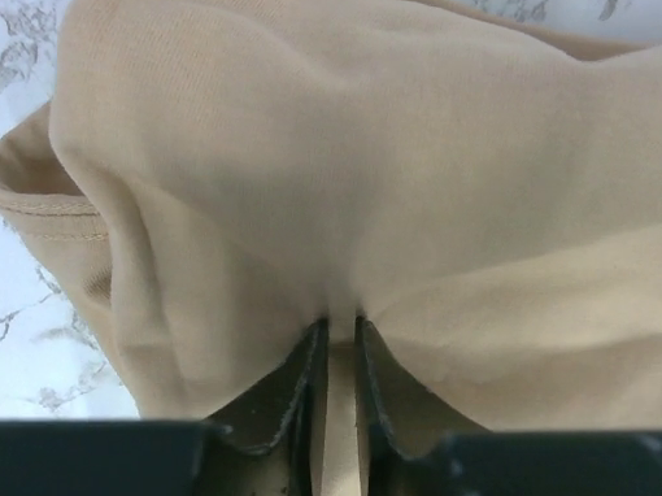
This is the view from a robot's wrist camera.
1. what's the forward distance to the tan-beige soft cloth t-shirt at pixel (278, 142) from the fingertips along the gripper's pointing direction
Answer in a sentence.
In the gripper's forward direction, the gap from the tips to the tan-beige soft cloth t-shirt at pixel (278, 142) measures 0.019 m.
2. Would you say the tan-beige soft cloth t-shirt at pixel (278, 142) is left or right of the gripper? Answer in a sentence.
The lateral correction needed for the tan-beige soft cloth t-shirt at pixel (278, 142) is to the left.
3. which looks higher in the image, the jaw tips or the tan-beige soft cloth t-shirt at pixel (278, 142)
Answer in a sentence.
The tan-beige soft cloth t-shirt at pixel (278, 142) is higher in the image.
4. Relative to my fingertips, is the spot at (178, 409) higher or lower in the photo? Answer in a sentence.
The spot at (178, 409) is lower in the photo.
